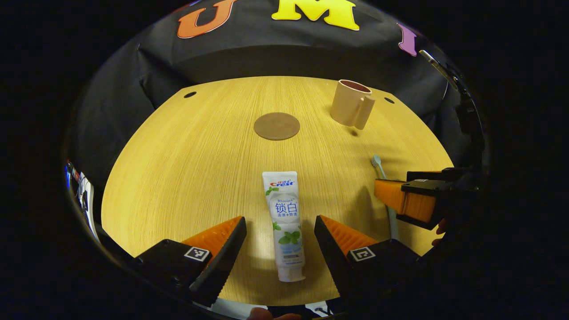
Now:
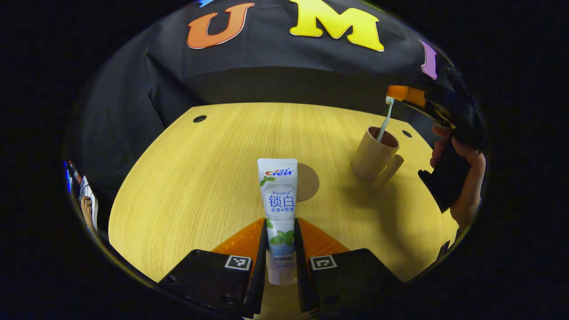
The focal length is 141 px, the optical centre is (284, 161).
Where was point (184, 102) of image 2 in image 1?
[174, 85]
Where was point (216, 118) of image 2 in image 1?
[205, 93]
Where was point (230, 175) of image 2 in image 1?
[218, 128]
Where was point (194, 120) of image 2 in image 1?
[184, 96]
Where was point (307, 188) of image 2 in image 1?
[289, 129]
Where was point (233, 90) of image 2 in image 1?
[220, 69]
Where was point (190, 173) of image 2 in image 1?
[182, 133]
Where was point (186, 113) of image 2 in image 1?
[176, 94]
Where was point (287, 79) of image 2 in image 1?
[270, 56]
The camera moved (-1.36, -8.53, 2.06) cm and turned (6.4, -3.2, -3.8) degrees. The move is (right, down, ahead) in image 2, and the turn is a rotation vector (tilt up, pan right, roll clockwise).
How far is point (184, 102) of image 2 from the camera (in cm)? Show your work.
Match in image 1: (174, 85)
Lens distortion: too large to triangulate
Depth by eye ≈ 48.2 cm
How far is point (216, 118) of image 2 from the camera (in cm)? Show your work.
Match in image 1: (205, 93)
Lens distortion: too large to triangulate
Depth by eye ≈ 41.1 cm
